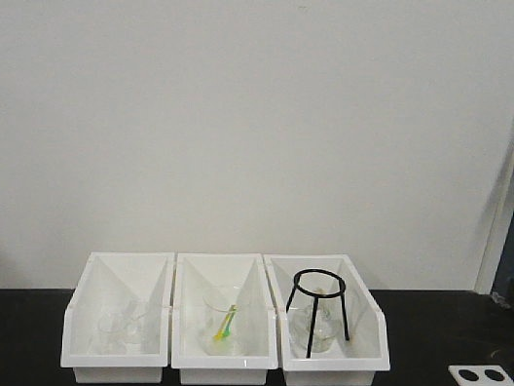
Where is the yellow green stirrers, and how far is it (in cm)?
(224, 331), 80.7 cm
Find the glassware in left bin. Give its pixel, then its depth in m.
(114, 333), 0.824 m
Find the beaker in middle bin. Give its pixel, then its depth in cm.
(221, 306), 89.4 cm
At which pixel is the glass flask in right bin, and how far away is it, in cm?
(324, 337), 81.3 cm
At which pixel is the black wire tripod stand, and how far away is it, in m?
(343, 281), 0.841 m
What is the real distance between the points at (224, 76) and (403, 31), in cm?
29.9
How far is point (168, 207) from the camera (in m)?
0.907
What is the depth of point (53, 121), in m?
0.841
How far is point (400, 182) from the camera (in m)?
0.893
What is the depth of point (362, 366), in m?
0.695
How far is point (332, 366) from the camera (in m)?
0.695
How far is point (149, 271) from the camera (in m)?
0.882
